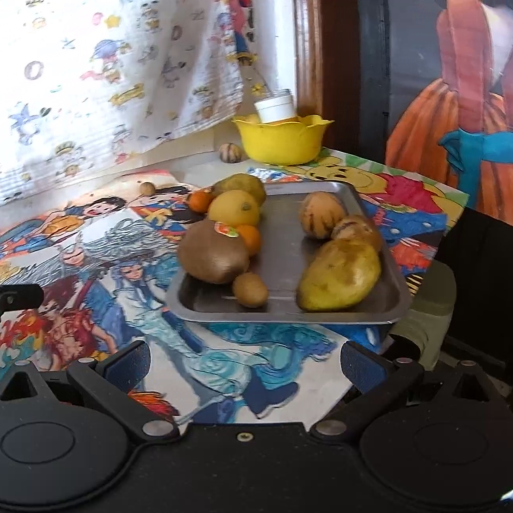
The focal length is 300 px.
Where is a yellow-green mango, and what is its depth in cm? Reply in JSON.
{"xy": [340, 276], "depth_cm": 20.4}
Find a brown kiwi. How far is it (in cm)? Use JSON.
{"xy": [212, 254], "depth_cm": 24.5}
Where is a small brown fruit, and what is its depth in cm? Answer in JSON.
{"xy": [147, 187], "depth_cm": 47.2}
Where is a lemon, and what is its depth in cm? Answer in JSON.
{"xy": [234, 208], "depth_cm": 30.5}
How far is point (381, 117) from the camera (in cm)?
71.7
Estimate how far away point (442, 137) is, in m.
0.61
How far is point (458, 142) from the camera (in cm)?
58.6
